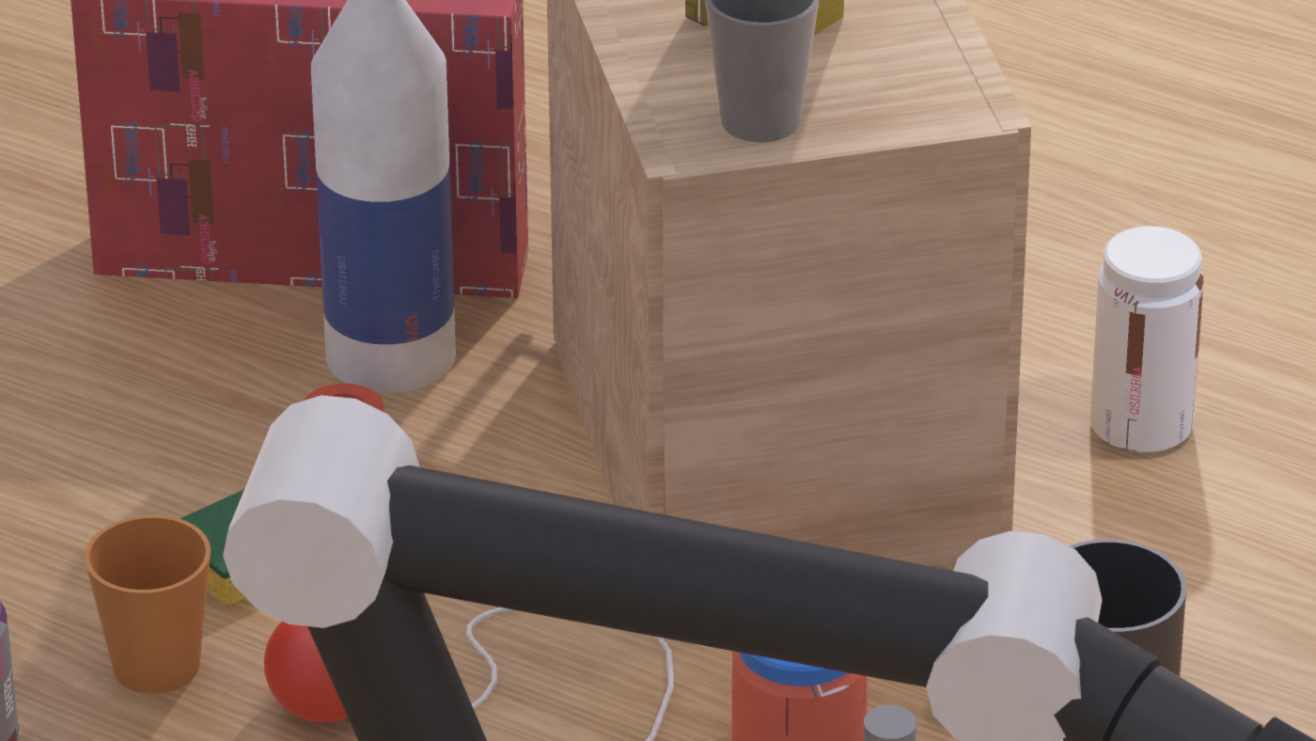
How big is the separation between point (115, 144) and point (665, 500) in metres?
0.52

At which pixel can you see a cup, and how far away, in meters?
[761,64], 3.051 meters

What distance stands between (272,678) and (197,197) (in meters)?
0.48

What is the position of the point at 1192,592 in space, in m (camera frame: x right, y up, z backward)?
(0.340, -0.141, -3.261)

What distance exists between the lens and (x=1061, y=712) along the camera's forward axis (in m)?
2.65

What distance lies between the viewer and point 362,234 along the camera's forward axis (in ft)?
11.03

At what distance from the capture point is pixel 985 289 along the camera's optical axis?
124.57 inches

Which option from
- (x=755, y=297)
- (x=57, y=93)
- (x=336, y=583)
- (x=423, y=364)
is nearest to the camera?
(x=336, y=583)

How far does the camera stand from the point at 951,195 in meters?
3.12

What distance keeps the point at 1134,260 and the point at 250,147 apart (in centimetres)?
61.0

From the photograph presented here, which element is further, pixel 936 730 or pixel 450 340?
pixel 450 340

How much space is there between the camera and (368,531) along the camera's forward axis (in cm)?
254.9

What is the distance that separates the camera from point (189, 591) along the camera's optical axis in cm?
313.8

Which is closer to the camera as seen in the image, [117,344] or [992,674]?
[992,674]

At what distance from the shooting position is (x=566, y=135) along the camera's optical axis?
331.8 centimetres

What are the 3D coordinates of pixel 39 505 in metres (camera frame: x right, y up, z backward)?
(-0.403, -0.088, -3.339)

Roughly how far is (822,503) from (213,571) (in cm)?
38.7

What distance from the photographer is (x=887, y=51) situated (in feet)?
10.41
